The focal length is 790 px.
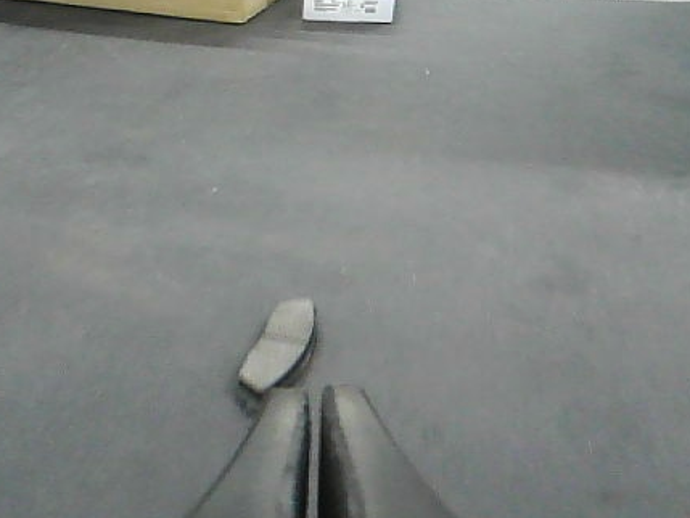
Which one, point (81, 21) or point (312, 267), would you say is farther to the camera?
point (81, 21)

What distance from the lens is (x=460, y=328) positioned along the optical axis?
56.7cm

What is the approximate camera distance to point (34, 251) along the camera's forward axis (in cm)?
63.6

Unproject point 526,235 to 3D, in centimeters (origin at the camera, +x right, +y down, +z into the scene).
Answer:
(15.4, -2.0, 68.1)

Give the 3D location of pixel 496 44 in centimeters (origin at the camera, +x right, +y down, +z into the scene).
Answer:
(21.7, -31.0, 115.4)

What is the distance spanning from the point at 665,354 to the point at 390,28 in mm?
785

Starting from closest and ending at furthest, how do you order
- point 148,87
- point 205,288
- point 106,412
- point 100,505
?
1. point 100,505
2. point 106,412
3. point 205,288
4. point 148,87

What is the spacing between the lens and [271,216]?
696mm

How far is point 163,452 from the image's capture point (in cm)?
45.7

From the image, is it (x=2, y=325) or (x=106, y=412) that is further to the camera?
(x=2, y=325)

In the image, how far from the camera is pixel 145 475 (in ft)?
1.454

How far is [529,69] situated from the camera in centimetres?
105.5

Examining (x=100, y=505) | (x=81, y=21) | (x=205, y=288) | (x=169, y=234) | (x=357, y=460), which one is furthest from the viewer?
(x=81, y=21)

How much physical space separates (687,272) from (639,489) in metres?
0.248

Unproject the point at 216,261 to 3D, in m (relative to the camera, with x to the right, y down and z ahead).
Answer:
(-0.103, 0.002, 0.631)

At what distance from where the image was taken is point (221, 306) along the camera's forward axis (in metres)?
0.579

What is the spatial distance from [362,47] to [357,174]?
0.411 meters

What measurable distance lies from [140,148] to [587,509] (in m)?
0.560

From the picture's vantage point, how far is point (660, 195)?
0.753m

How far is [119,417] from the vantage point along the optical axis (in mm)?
481

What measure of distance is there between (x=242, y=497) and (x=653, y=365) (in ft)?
1.661

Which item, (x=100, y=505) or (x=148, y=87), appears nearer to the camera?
(x=100, y=505)

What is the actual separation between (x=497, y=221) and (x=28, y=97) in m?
0.572
